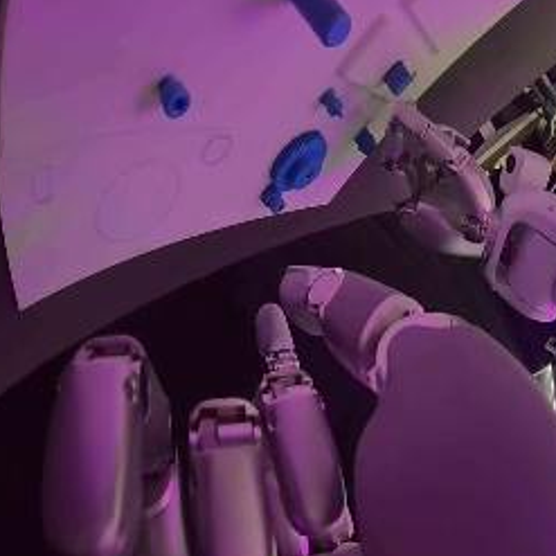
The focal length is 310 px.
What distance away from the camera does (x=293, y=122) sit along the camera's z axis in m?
0.26

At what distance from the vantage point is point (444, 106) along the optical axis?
1.320 ft

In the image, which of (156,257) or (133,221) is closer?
(133,221)

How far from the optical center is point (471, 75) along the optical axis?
35.3cm

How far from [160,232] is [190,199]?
0.04m

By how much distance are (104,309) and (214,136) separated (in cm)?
17.2

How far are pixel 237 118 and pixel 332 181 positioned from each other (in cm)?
21.2

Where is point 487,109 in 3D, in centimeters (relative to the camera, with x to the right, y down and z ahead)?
(39.7, -30.7, 50.3)

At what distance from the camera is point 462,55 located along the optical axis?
0.29m

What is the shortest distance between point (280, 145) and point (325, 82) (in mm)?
59

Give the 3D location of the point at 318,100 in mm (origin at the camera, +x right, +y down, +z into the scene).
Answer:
(28, -122, 249)

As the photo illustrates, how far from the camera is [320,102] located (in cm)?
25.2

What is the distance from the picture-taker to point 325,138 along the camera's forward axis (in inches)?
11.95

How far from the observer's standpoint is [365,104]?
0.29 m

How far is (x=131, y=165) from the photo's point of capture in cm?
18.7

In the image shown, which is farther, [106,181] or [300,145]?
[300,145]

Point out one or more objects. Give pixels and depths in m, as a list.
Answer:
- gear (296, 165): 0.288 m

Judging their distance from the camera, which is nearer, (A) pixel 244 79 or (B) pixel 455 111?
(A) pixel 244 79
